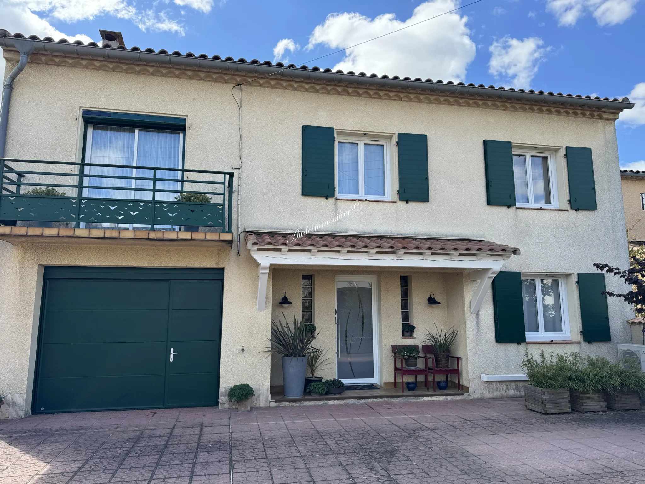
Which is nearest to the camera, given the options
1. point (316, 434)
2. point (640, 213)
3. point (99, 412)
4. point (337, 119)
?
point (316, 434)

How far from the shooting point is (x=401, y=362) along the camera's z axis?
29.7ft

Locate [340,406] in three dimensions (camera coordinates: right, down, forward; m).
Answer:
(0.34, 3.00, 7.95)

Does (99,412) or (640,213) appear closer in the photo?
(99,412)

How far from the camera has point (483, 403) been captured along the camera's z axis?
831 centimetres

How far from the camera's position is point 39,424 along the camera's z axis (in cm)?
671

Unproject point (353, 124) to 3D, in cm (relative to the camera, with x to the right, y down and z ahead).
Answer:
(65, -245, 910)

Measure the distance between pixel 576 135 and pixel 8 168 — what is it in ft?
37.8

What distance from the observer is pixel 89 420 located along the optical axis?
7016 mm

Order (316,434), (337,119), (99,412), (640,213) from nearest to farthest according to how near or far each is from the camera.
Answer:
(316,434), (99,412), (337,119), (640,213)

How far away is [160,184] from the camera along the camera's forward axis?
27.1 ft

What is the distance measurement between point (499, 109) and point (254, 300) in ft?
22.5

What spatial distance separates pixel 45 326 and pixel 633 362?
35.9ft

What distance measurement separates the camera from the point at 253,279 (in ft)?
26.5

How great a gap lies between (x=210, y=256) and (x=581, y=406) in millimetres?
7097

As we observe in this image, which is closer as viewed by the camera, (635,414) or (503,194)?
(635,414)

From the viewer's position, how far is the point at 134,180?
8.30 meters

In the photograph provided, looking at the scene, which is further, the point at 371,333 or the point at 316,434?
the point at 371,333

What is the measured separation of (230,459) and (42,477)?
78.1 inches

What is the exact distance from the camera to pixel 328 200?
8758 millimetres

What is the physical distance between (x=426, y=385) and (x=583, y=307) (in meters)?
3.83

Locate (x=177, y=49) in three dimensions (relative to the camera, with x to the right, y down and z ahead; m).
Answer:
(-2.66, -3.52, 8.00)

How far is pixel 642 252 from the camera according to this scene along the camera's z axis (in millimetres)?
11039
